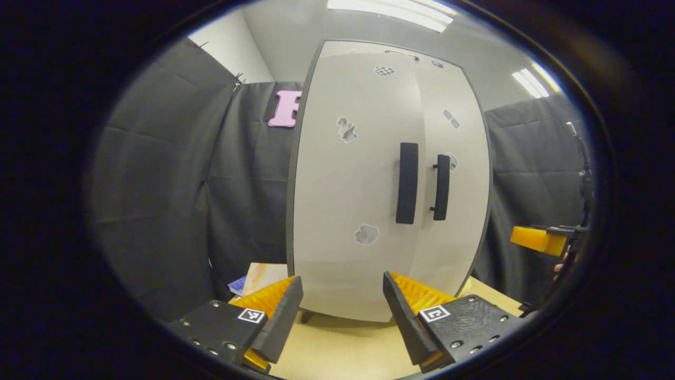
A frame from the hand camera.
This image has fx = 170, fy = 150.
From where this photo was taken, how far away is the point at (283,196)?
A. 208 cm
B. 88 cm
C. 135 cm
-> B. 88 cm
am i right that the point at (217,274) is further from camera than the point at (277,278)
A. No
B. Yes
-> B. Yes
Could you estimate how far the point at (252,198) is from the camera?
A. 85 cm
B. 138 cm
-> A. 85 cm
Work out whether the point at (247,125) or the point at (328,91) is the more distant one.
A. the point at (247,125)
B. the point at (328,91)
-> A. the point at (247,125)
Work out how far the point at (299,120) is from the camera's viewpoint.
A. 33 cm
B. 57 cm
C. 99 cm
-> A. 33 cm
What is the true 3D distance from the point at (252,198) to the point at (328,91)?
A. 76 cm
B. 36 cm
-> A. 76 cm
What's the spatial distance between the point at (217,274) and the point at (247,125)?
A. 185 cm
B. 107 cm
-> B. 107 cm
